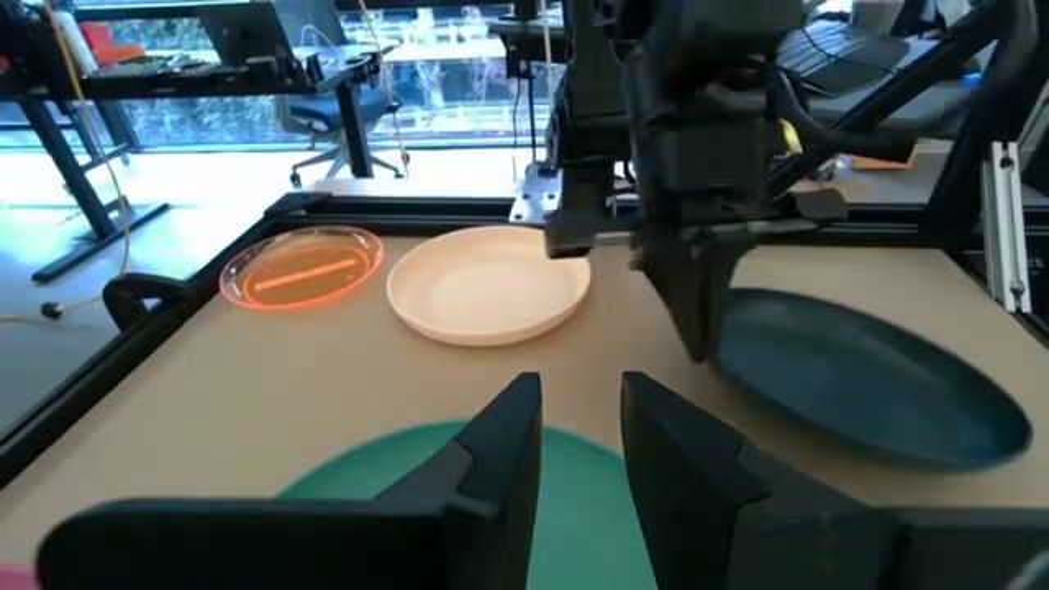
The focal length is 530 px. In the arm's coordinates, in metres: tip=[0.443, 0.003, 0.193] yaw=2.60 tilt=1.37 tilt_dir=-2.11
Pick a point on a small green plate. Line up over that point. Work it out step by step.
Small green plate: at (587, 543)
Going straight down, the gripper lands: below the image
Error right in the image ≈ 0.015 m
Error up in the image ≈ 0.082 m
Image right, in the arm's axes = (cos(yaw), sin(yaw)) = (cos(2.60), sin(2.60)) = (-0.857, 0.516)
Image up, in the arm's axes = (-sin(yaw), cos(yaw)) = (-0.516, -0.857)
Move = error right × image right + error up × image up = 0.015 × (-0.857, 0.516) + 0.082 × (-0.516, -0.857) = (-0.055, -0.063) m
Target = tip + move = (0.443, 0.003) + (-0.055, -0.063) = (0.388, -0.060) m
Length of the move = √((-0.055)² + (-0.063)²) = 0.084 m
Lined up before moving (within 0.02 m)? 0.084 ≥ 0.02, so no
